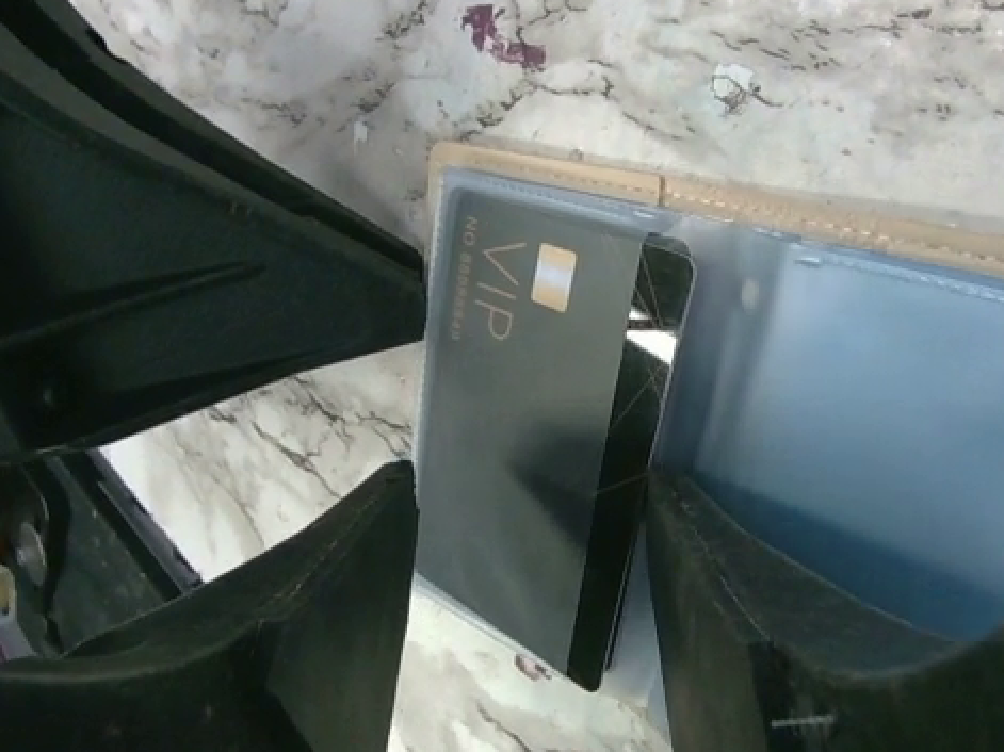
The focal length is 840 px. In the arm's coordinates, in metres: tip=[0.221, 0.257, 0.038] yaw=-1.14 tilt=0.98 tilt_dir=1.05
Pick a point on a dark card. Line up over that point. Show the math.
Dark card: pixel (533, 422)
Spot straight below the gripper: (570, 471)
Offset right in the picture ~ -0.008 m
Offset up in the picture ~ 0.008 m
Picture right, in the arm's axes = (cos(yaw), sin(yaw)) = (cos(-1.14), sin(-1.14)) = (0.418, -0.909)
Picture up, in the arm's axes = (-sin(yaw), cos(yaw)) = (0.909, 0.418)
Move = offset right * picture right + offset up * picture up = -0.008 * (0.418, -0.909) + 0.008 * (0.909, 0.418) = (0.004, 0.011) m
Goal = tip + move = (0.221, 0.257) + (0.004, 0.011) = (0.225, 0.268) m
Length of the move = sqrt(0.004**2 + 0.011**2) = 0.012 m
Lined up to begin with (within 0.02 m)? 0.012 < 0.02, so yes
